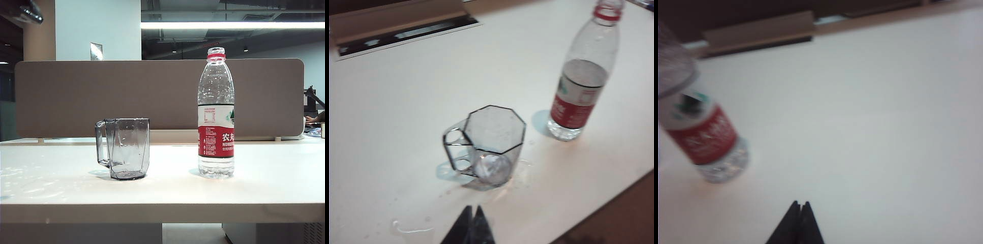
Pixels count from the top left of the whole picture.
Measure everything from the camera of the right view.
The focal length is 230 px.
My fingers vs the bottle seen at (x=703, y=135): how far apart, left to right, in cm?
12.1 centimetres to the left.

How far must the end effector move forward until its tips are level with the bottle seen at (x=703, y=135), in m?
Around 0.137 metres.

